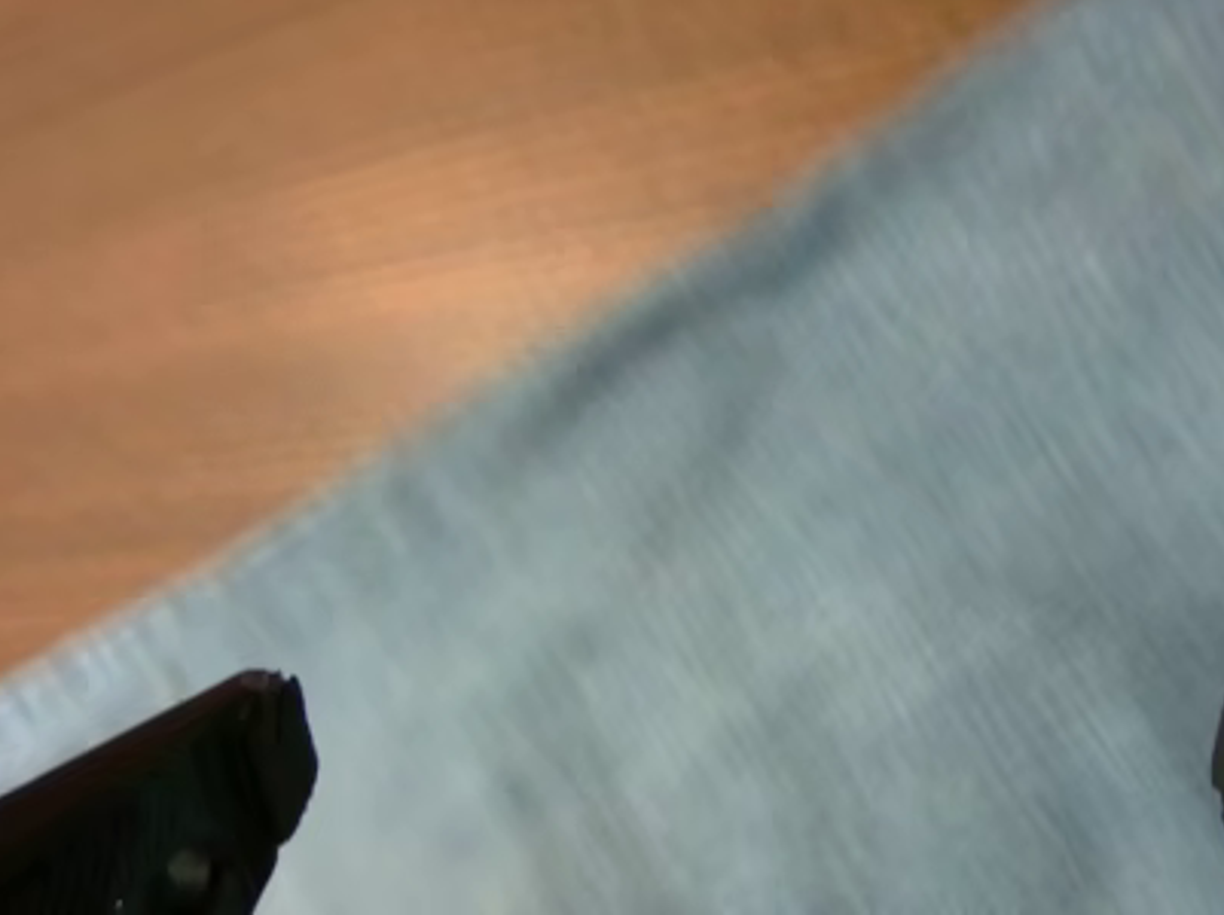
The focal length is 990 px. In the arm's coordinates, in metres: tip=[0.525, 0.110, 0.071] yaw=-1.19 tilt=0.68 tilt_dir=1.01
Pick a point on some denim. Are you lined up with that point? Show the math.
Denim: pixel (1182, 391)
Going straight down, the gripper lands at: (972, 615)
Offset right in the picture ~ 0.034 m
Offset up in the picture ~ 0.036 m
Picture right, in the arm's axes = (cos(yaw), sin(yaw)) = (cos(-1.19), sin(-1.19)) = (0.372, -0.928)
Picture up, in the arm's axes = (-sin(yaw), cos(yaw)) = (0.928, 0.372)
Move = offset right * picture right + offset up * picture up = 0.034 * (0.372, -0.928) + 0.036 * (0.928, 0.372) = (0.046, -0.018) m
Goal = tip + move = (0.525, 0.110) + (0.046, -0.018) = (0.571, 0.092) m
Distance to move = sqrt(0.046**2 + (-0.018)**2) = 0.049 m
Lined up (within 0.02 m)? 0.049 >= 0.02, so no
